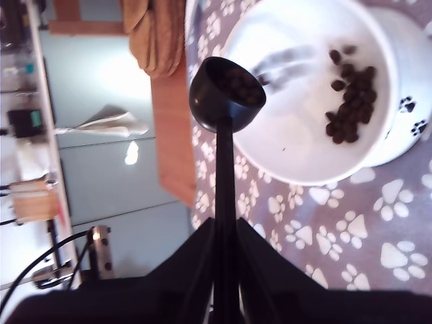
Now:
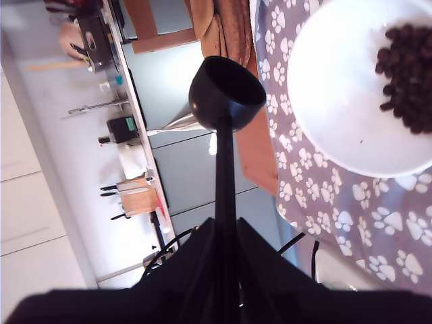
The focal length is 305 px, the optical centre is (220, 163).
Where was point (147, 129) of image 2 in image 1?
[56, 126]
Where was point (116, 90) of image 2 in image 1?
[24, 79]
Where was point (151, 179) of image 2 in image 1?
[53, 182]
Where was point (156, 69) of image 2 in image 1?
[76, 63]
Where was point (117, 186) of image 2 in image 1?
[10, 187]
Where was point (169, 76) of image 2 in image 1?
[89, 73]
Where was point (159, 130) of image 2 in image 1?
[71, 129]
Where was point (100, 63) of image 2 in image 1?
[8, 45]
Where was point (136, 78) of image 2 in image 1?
[51, 68]
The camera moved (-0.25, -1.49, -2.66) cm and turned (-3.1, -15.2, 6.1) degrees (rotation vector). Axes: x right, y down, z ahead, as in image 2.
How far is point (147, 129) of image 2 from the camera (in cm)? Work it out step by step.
In image 1: (56, 126)
Lens distortion: small
With the camera's turn undone = (56, 126) rotated by (3.1, 15.2, -6.1) degrees = (145, 126)
Shift in y = 126 - 129 = -3 px, too small to triangulate
Depth by eye ≈ 183.7 cm
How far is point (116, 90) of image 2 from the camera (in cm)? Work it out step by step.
In image 1: (24, 79)
Lens distortion: small
With the camera's turn undone = (24, 79) rotated by (3.1, 15.2, -6.1) degrees = (114, 87)
Shift in y = 87 - 90 = -3 px, too small to triangulate
Depth by eye ≈ 229.8 cm
